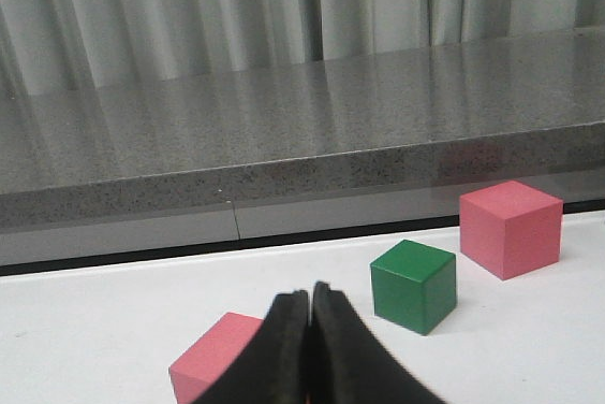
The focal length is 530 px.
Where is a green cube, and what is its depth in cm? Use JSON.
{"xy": [413, 275], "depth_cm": 39.0}
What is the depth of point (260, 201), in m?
0.537
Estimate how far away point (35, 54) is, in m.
1.059
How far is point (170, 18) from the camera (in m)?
1.050
